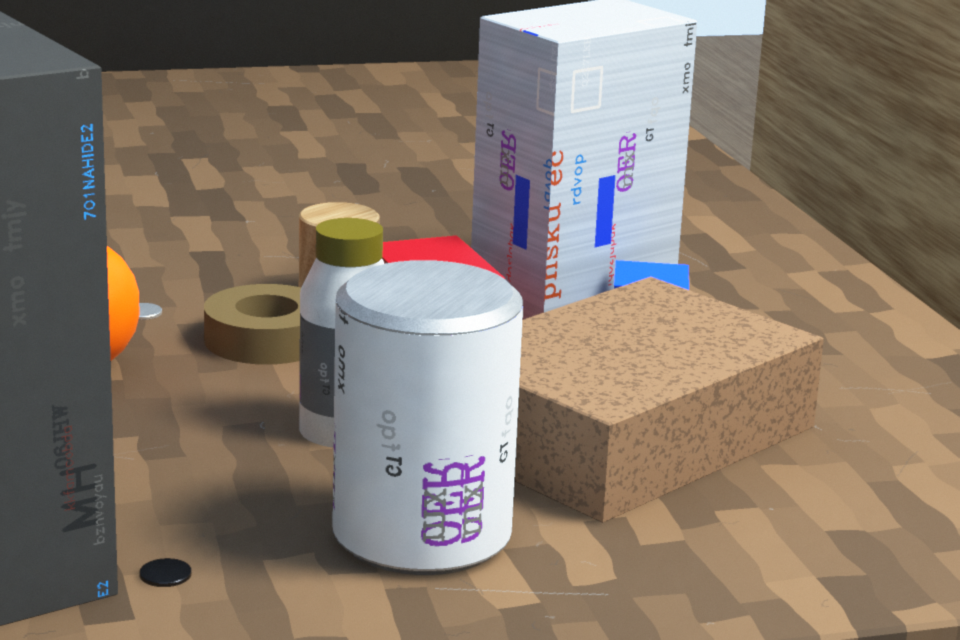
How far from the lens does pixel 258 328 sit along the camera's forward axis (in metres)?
0.982

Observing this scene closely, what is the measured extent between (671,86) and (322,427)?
0.274m

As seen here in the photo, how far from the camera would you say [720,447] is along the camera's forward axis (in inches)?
35.04

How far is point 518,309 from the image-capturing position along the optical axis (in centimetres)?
77.8

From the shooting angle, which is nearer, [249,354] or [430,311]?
[430,311]

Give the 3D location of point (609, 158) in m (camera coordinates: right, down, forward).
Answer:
(0.066, -0.083, 1.018)

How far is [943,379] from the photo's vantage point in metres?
1.005

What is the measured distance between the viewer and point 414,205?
1.232 meters

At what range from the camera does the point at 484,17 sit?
1014mm

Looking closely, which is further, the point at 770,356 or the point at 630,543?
the point at 770,356

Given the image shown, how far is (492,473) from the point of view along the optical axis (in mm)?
787

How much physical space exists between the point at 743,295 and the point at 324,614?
1.378ft

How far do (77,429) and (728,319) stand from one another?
340 millimetres

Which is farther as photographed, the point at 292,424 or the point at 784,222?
the point at 784,222

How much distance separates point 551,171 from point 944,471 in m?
0.244

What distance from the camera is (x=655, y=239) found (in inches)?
41.69

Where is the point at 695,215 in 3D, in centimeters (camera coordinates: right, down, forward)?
(13.4, -6.5, 123.5)
